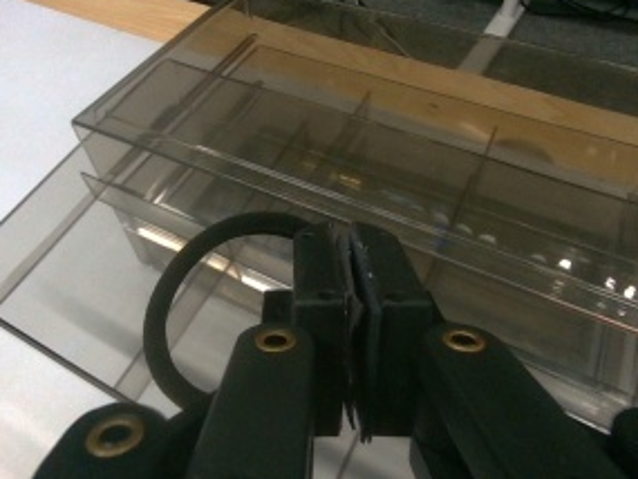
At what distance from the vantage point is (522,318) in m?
0.16

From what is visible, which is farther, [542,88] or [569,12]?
[569,12]

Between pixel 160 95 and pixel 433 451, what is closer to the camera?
pixel 433 451

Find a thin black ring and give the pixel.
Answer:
[155, 325]

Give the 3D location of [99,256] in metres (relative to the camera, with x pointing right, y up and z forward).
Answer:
(-0.129, -0.010, 0.279)

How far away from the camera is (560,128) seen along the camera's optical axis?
0.760 feet

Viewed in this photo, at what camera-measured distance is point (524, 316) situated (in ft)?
0.53

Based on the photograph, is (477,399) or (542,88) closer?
(477,399)

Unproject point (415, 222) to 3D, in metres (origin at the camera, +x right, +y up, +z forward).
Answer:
(0.031, 0.005, 0.161)

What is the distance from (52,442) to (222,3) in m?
0.23

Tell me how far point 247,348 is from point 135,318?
0.21 meters

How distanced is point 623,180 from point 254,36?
203mm

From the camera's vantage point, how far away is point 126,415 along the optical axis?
0.194 feet

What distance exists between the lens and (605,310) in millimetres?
140

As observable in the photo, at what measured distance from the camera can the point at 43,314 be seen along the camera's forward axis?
256 mm

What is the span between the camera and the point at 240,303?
254 mm

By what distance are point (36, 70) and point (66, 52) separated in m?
0.03

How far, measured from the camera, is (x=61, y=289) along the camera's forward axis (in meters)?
0.27
